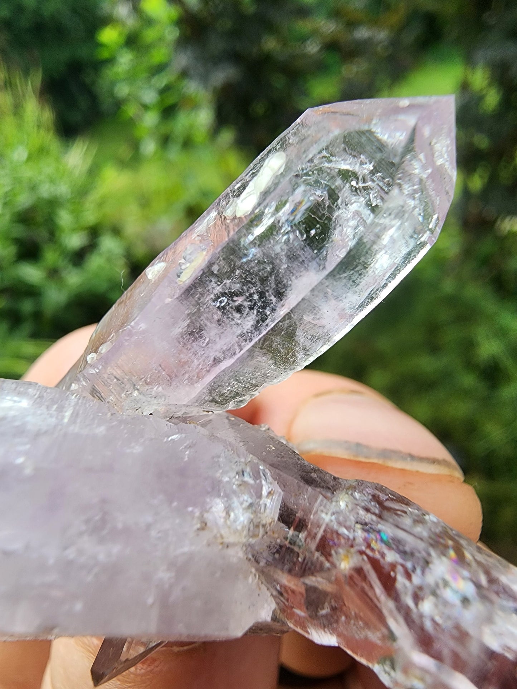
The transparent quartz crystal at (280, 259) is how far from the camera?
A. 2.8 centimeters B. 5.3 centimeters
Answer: B. 5.3 centimeters
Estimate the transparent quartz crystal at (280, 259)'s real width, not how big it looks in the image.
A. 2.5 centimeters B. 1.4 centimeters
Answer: B. 1.4 centimeters
